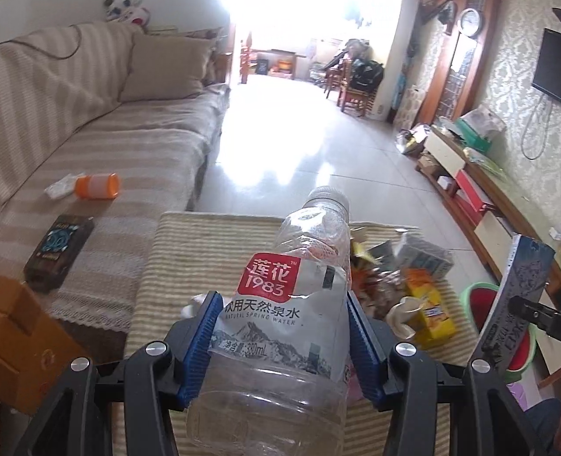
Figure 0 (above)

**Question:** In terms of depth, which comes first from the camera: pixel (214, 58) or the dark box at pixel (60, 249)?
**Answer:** dark box at pixel (60, 249)

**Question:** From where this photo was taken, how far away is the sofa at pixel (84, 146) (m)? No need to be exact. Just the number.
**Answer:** 0.7

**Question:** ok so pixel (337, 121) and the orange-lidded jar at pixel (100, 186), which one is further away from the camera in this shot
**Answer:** pixel (337, 121)

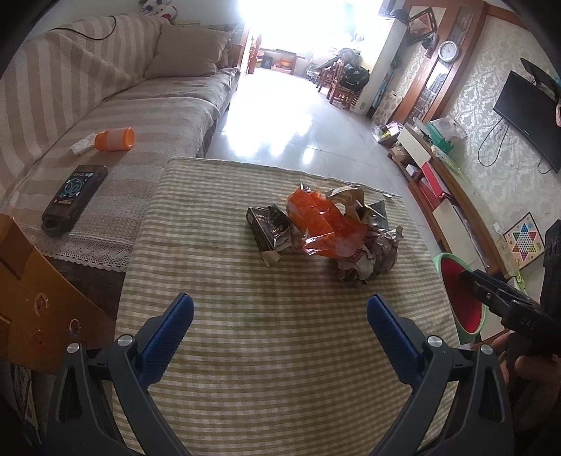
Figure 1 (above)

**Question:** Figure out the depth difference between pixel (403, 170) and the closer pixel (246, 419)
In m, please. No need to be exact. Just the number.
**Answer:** 1.4

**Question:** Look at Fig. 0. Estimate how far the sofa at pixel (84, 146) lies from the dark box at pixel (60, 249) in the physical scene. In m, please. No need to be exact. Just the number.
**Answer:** 0.6

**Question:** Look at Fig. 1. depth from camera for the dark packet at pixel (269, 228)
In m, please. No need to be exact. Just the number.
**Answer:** 0.3

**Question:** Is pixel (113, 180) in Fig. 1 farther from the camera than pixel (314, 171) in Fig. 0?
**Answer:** No.

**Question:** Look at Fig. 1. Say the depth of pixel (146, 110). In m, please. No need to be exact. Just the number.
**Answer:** 0.6

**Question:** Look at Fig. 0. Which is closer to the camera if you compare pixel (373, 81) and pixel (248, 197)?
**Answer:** pixel (248, 197)

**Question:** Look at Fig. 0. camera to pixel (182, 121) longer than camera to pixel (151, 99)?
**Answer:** No.

